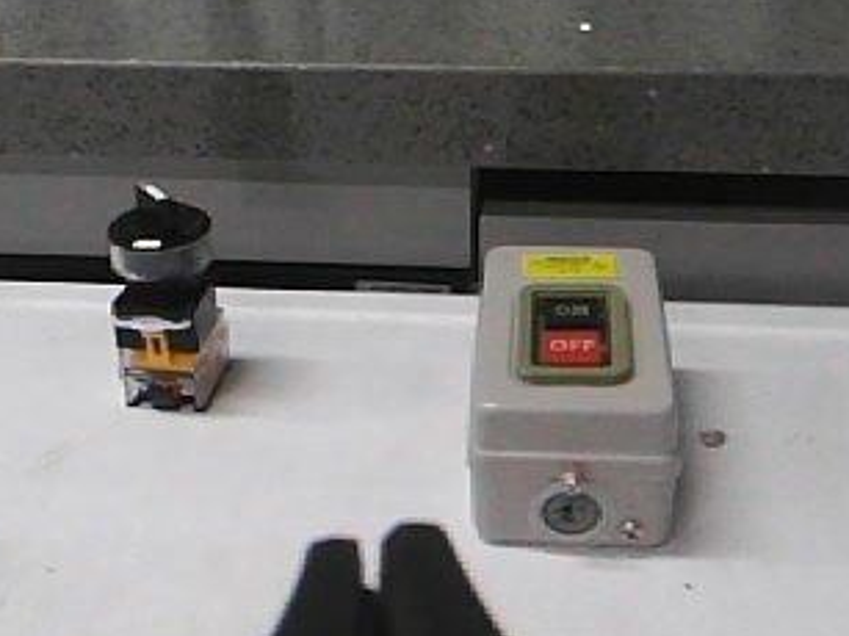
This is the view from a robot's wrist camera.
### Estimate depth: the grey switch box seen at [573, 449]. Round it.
Around 38 cm

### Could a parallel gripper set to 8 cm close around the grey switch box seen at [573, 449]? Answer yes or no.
Yes

